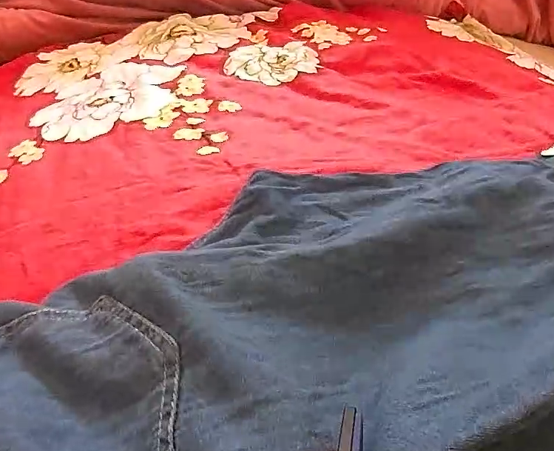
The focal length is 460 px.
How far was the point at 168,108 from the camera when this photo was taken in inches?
15.28

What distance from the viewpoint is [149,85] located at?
432mm

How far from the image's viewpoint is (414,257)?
0.703ft

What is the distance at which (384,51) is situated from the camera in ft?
1.668

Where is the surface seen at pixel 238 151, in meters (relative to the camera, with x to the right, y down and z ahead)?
(-0.029, -0.053, 0.326)

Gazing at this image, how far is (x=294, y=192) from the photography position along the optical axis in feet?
0.845

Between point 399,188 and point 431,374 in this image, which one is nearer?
point 431,374

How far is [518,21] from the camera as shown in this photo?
650 millimetres

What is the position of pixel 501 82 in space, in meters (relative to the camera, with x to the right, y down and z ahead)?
(0.239, -0.171, 0.452)

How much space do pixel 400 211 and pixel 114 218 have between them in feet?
0.562

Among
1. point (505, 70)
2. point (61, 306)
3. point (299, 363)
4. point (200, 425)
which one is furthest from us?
point (505, 70)

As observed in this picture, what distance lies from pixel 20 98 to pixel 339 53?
37.0cm

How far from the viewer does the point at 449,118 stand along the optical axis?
1.253ft

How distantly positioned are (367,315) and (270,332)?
0.141 ft

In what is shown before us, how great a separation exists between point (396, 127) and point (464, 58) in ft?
0.755

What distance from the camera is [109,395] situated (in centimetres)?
15.5

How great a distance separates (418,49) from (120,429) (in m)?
0.524

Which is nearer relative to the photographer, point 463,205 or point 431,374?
point 431,374

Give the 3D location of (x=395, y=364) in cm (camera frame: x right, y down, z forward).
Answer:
(4.5, 5.3, 16.4)

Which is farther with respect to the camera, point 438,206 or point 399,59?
point 399,59

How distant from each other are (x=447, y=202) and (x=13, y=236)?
277 millimetres

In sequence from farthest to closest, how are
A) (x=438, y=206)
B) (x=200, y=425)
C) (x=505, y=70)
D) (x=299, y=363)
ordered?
(x=505, y=70)
(x=438, y=206)
(x=299, y=363)
(x=200, y=425)

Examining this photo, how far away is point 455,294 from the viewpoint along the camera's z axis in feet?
0.652
